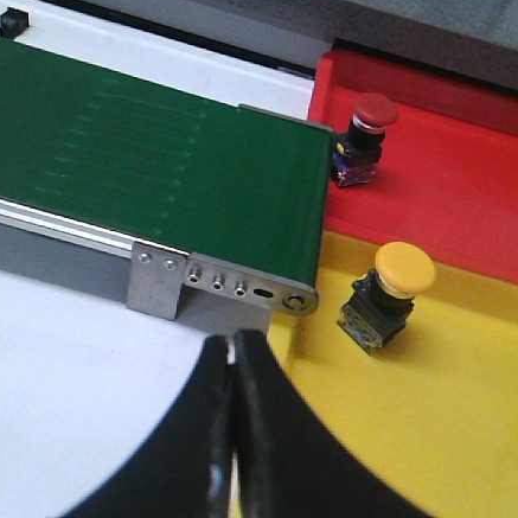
Suppose a fan blew on the yellow tray near (480, 414) from the side that faces away from the centre of the picture. Which way would it get pushed, left or right?
Left.
Which half of the photo should I crop off to keep the part of the yellow tray near (480, 414), right or left?
Left.
If this photo were rotated 180 degrees, would the yellow button near (404, 268) end up left of centre?
Yes.
